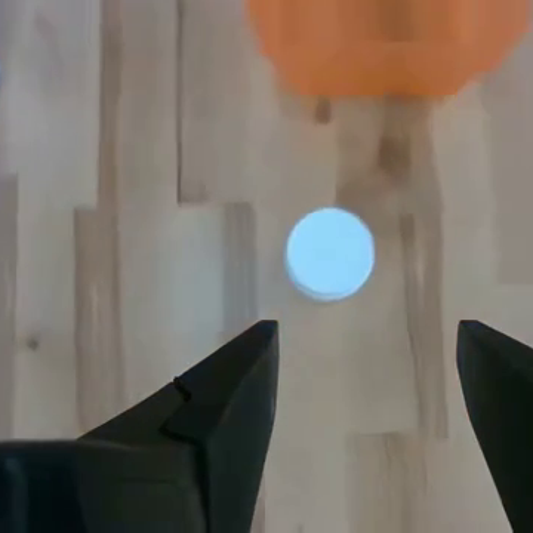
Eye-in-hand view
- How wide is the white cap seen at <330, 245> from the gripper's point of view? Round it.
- Approximately 4 centimetres.
